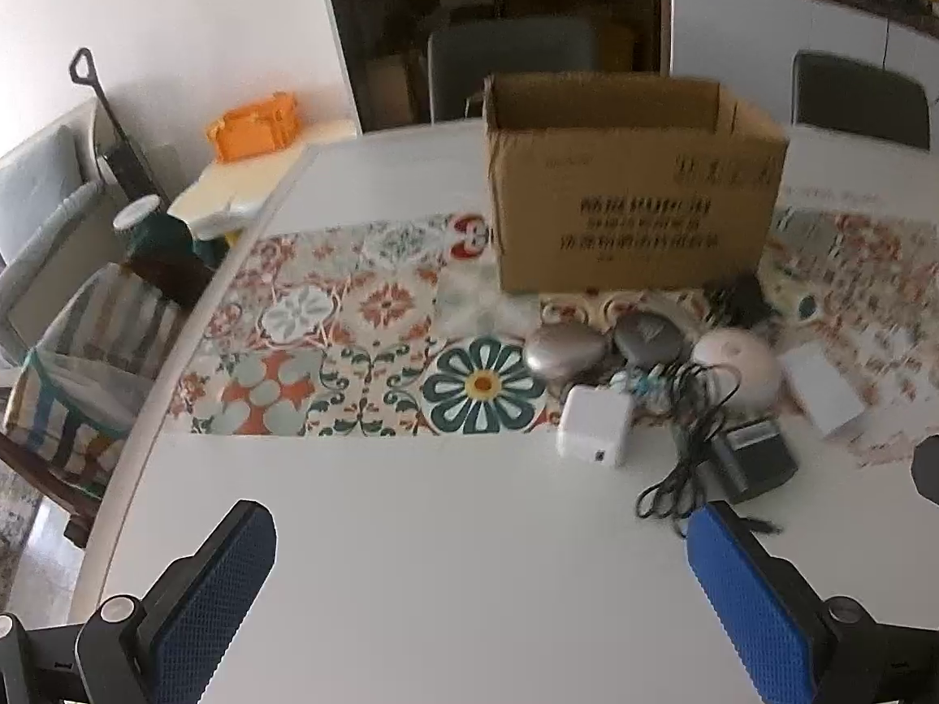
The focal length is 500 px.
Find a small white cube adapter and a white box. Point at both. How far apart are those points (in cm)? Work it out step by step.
Small white cube adapter: at (597, 425), depth ~ 30.2 cm
White box: at (822, 390), depth ~ 30.8 cm
Difference in the image plane ~ 18.2 cm
Depth difference = 30.8 - 30.2 = 0.6 cm
Straight-line distance = sqrt(difference in the image plane**2 + depth difference**2) = sqrt(18.2**2 + 0.6**2) = 18.2 cm
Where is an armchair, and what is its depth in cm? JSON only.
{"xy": [73, 372], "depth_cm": 38.7}
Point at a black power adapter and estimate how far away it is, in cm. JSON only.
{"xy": [751, 459], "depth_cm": 26.9}
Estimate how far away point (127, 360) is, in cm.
47.1
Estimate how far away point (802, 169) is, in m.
0.564
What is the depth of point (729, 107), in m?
0.384
